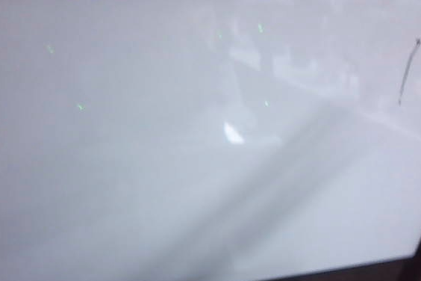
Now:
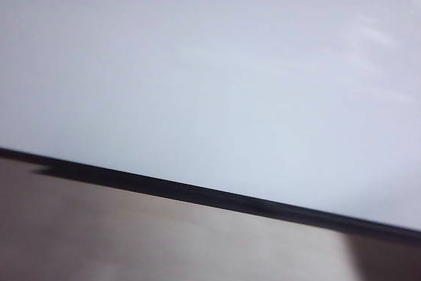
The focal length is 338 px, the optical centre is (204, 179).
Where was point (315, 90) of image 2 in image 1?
[180, 215]
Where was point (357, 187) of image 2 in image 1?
[237, 263]
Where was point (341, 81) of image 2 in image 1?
[197, 205]
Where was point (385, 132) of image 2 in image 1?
[241, 224]
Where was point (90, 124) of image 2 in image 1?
out of view
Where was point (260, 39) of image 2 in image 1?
[128, 199]
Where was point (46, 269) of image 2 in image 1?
out of view
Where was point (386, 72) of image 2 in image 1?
[224, 191]
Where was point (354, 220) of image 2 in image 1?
out of view
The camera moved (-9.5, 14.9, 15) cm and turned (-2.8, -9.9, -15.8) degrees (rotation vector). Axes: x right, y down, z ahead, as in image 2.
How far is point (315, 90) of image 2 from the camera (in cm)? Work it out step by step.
Same point in image 1: (180, 215)
Lens distortion: small
Without the rotation = (180, 215) rotated by (2.8, 9.9, 15.8) degrees = (231, 199)
Parallax in y = 199 - 90 = 109 px
Pixels from centre = 199 - 179 = 20 px
Depth = (focal length · move down - pixels from centre · move ahead) / parallax = (338 · 14.9 - 20 · 15) / 109 = (5036.2 - 300) / 109 = 4736.2 / 109 = 43.5 cm
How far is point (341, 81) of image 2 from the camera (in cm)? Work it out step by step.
Same point in image 1: (197, 205)
Lens distortion: small
Without the rotation = (197, 205) rotated by (2.8, 9.9, 15.8) degrees = (250, 194)
Parallax in y = 194 - 81 = 113 px
Pixels from centre = 194 - 179 = 15 px
Depth = (focal length · move down - pixels from centre · move ahead) / parallax = (338 · 14.9 - 15 · 15) / 113 = (5036.2 - 225) / 113 = 4811.2 / 113 = 42.6 cm
